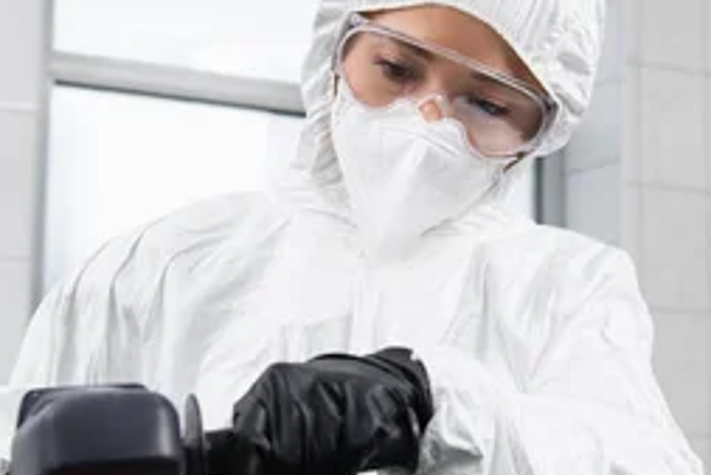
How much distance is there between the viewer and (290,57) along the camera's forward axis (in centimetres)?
298

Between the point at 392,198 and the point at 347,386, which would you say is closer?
the point at 347,386

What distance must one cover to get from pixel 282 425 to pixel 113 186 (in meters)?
2.07

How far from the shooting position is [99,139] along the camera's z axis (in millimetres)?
2827

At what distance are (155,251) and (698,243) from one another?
2007 mm

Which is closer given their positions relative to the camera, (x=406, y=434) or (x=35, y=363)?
(x=406, y=434)

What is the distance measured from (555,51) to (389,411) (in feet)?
1.49

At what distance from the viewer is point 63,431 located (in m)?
0.58

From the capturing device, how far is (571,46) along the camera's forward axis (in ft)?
4.02

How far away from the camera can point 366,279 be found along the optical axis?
4.12 ft

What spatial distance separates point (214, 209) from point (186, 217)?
32 mm

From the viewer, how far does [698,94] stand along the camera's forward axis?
3.13 metres

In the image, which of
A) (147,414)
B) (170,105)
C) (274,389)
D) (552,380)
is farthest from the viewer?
(170,105)

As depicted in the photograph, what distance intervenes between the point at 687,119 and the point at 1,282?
135 centimetres

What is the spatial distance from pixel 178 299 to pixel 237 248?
0.07 meters

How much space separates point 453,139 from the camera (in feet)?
3.96

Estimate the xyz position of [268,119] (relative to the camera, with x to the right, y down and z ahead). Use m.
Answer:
(-0.16, -0.21, 2.96)

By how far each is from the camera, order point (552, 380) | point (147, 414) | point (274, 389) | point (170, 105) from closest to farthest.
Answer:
point (147, 414), point (274, 389), point (552, 380), point (170, 105)

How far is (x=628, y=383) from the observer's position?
112cm

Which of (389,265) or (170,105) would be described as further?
(170,105)

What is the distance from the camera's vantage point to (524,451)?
3.01ft

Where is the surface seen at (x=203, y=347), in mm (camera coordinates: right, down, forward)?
(-114, 82, 1231)

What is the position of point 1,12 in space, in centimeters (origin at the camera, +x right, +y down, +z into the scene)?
(-55, -35, 258)
